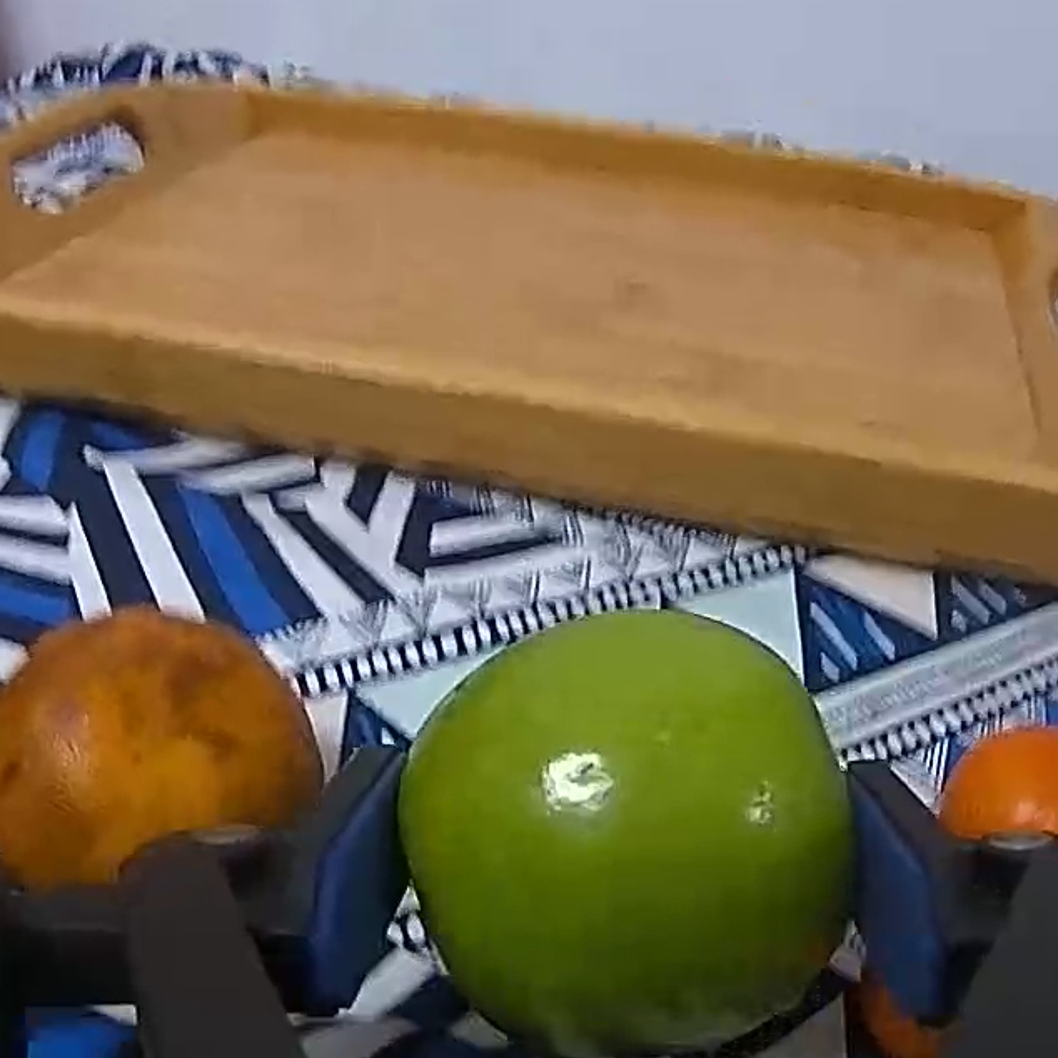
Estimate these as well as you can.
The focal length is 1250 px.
(1) Taking depth into account, what's the distance between the shinier green fruit @ (626, 831) and the large orange @ (136, 726)?
[A] 78 mm
[B] 122 mm
Solution: [A]
(2) How far is the large orange @ (136, 726) from where the picture was taken?
[A] 154 mm
[B] 81 mm
Solution: [A]
(3) Check whether the width of the shinier green fruit @ (626, 831) is under 30 mm.
[A] Yes
[B] No
Solution: [B]
(4) Could you estimate how far the shinier green fruit @ (626, 831) is from the camera?
[A] 240 mm
[B] 111 mm
Solution: [B]
